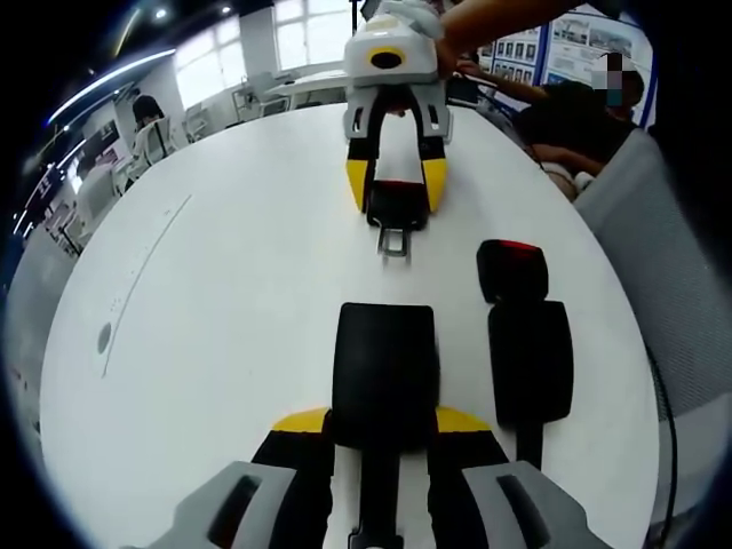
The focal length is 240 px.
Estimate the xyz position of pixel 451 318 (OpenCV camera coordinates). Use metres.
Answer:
(0.050, 0.018, 0.154)

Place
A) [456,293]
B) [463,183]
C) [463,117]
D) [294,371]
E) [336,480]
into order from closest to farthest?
[336,480] → [294,371] → [456,293] → [463,183] → [463,117]

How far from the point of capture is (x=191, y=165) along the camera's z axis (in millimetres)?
368

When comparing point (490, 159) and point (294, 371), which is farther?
point (490, 159)

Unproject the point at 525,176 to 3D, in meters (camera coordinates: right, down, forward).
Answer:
(0.213, -0.163, 0.268)

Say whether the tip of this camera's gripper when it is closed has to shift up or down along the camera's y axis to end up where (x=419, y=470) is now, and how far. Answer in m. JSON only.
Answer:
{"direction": "down", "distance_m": 0.039}

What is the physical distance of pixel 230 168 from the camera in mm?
310

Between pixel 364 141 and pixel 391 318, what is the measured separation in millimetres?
165

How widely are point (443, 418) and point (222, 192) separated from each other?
1.157 ft

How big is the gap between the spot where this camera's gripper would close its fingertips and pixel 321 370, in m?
0.044

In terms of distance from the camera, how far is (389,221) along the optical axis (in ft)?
0.616

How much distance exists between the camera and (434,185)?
19.1 cm

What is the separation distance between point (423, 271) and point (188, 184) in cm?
43.5

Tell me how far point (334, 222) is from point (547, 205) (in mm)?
254

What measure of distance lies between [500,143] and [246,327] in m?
0.471

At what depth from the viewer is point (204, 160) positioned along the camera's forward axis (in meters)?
0.367

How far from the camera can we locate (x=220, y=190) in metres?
0.269

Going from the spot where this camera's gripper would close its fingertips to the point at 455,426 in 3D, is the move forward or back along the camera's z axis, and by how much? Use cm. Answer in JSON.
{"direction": "back", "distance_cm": 3.3}

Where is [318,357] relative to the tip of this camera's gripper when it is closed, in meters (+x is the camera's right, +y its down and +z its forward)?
(-0.039, -0.017, 0.027)

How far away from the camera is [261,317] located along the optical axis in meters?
0.159

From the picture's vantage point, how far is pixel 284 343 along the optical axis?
14.8 cm

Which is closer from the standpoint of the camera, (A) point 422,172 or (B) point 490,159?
(A) point 422,172

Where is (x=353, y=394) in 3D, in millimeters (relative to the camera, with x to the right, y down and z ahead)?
(-10, 44, 97)

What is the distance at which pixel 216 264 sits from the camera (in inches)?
7.46

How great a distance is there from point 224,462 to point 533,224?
0.334m

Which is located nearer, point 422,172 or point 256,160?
point 422,172

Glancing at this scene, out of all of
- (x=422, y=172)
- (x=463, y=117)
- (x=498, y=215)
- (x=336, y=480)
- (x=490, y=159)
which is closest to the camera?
(x=336, y=480)
